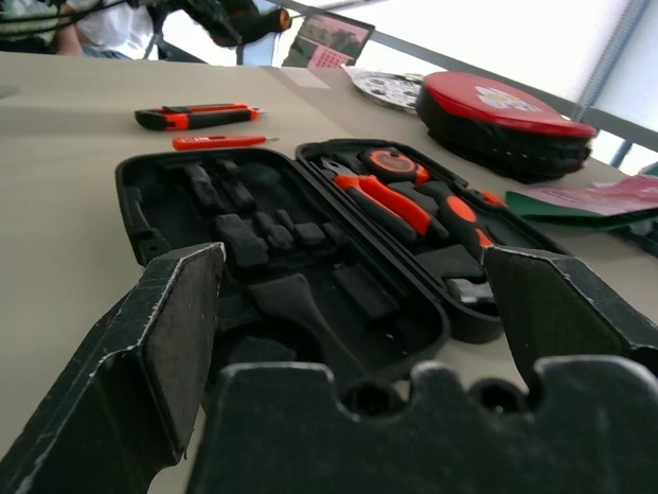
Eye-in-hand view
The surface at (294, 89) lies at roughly 66 cm from the camera.
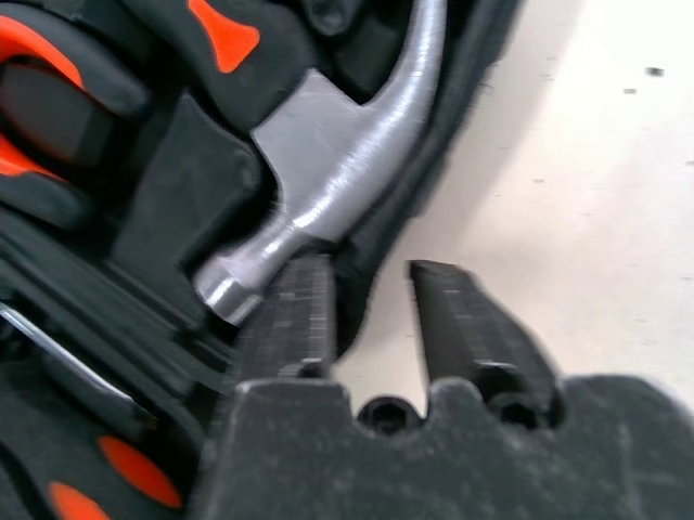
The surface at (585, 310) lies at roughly 11 cm from the camera.
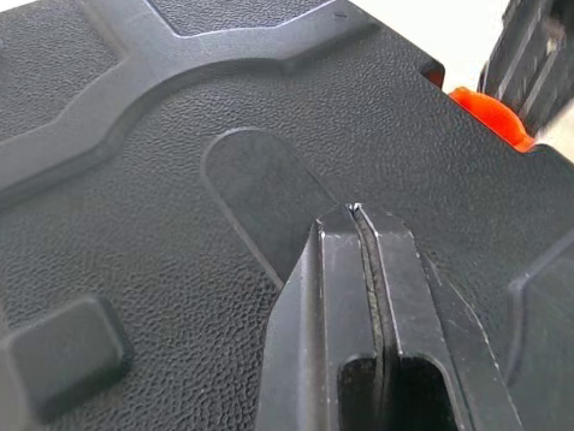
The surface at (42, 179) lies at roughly 12 cm from the camera.
